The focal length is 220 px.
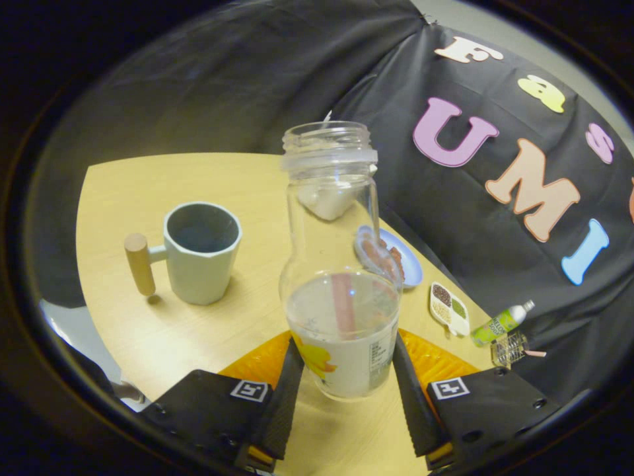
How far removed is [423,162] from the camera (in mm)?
742

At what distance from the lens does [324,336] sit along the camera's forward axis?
0.091 metres

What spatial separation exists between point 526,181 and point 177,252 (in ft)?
3.080

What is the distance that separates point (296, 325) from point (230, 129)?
2.421 feet

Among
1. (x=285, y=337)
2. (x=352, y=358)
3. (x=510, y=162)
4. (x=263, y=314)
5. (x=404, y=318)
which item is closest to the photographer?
(x=352, y=358)

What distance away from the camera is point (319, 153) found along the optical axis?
0.080 m

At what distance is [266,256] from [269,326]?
0.147 m

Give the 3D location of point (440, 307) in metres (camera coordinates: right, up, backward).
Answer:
(0.277, -0.181, -0.409)

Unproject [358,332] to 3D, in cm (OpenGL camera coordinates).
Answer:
(1.8, -4.9, -8.8)

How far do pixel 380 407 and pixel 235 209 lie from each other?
48.0 centimetres

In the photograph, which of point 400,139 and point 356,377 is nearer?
point 356,377

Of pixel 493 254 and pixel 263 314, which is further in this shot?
pixel 493 254

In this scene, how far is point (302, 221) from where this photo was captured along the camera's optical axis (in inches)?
3.61

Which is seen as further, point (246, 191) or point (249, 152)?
point (249, 152)

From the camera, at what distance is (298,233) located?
0.095 m

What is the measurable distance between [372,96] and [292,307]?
1.087 meters

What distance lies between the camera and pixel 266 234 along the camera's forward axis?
0.416 metres

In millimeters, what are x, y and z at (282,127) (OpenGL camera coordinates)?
(-150, 495, -739)

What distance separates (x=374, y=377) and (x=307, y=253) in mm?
98

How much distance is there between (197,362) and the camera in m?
0.173

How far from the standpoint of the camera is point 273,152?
82.2cm

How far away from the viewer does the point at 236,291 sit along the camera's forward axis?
28.1cm

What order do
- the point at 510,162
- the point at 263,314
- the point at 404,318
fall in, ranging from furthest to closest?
the point at 510,162
the point at 404,318
the point at 263,314
